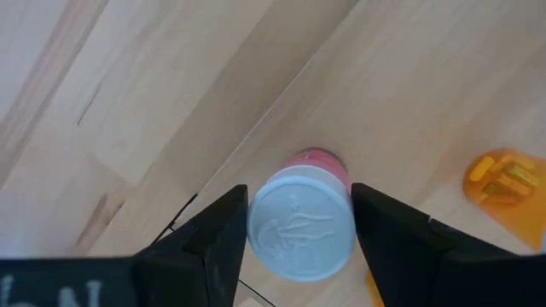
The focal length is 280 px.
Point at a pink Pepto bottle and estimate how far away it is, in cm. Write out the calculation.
Position in the image: (304, 223)
Edges: (248, 214), (352, 214)
Span in pixels = 352 - 248 = 104 px
Actual span ≈ 3.4 cm
Distance from the camera = focal length * actual span / span in pixels = 280 * 3.4 / 104 = 9.2 cm
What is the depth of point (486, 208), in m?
0.161
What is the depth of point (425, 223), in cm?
7.2
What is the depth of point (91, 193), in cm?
24.3
